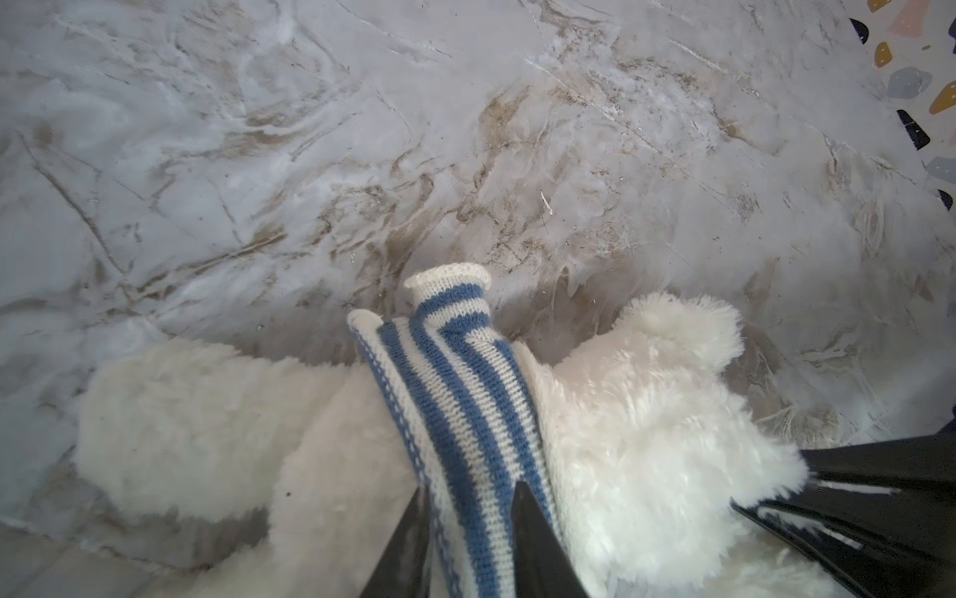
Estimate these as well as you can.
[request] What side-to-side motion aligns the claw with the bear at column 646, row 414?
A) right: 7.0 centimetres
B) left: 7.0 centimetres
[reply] A
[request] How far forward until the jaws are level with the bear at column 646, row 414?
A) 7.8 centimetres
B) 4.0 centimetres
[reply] B
